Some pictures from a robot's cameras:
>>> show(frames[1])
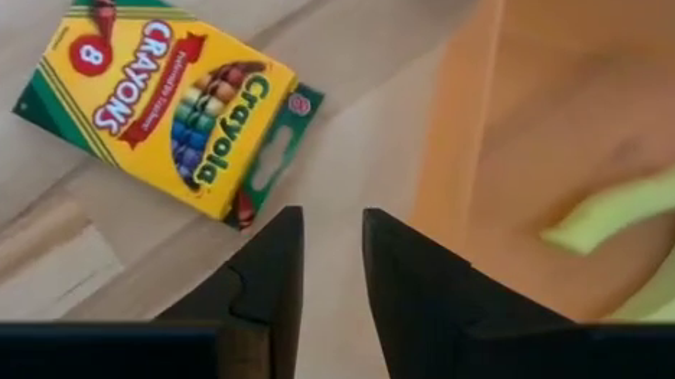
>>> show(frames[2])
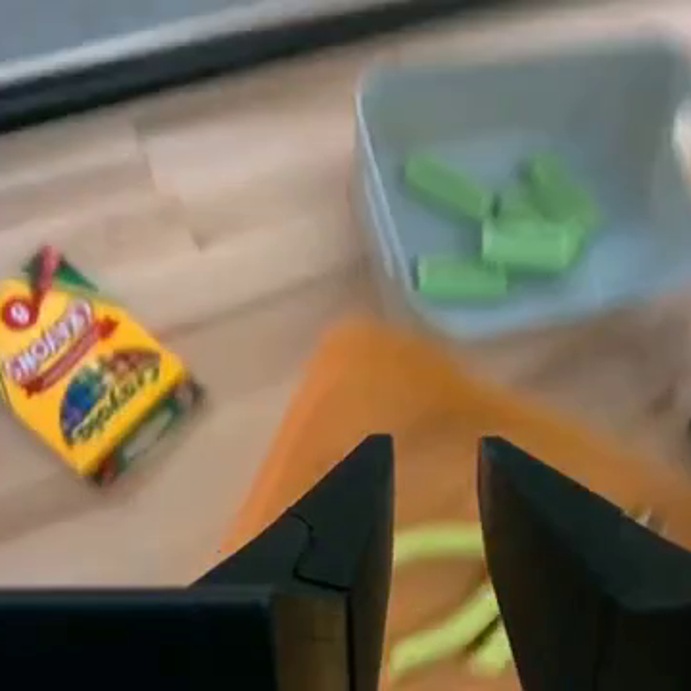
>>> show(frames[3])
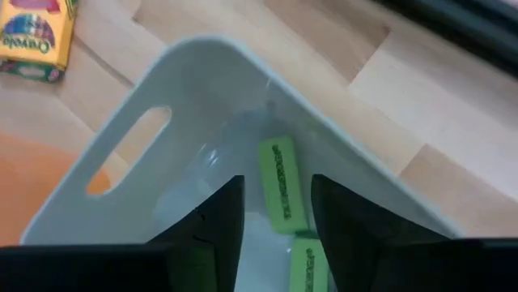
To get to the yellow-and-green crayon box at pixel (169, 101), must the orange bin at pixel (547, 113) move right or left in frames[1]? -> left
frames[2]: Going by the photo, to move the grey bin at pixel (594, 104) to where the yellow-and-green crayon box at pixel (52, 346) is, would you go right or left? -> left
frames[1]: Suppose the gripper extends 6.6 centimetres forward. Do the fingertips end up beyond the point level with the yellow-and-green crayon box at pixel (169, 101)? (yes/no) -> no
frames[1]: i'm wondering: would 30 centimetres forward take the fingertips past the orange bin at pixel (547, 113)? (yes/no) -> yes
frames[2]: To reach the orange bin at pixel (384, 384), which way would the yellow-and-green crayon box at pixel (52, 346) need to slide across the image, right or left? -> right
